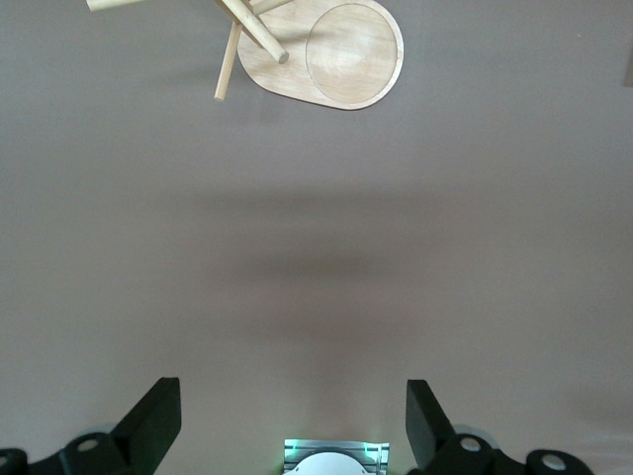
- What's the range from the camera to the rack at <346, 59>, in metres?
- 0.498 m
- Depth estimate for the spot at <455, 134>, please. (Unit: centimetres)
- 52.5 cm
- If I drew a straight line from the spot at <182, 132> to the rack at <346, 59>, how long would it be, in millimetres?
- 244 mm
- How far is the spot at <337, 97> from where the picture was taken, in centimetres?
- 51.3 cm
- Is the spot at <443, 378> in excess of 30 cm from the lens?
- yes
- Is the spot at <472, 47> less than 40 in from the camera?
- yes
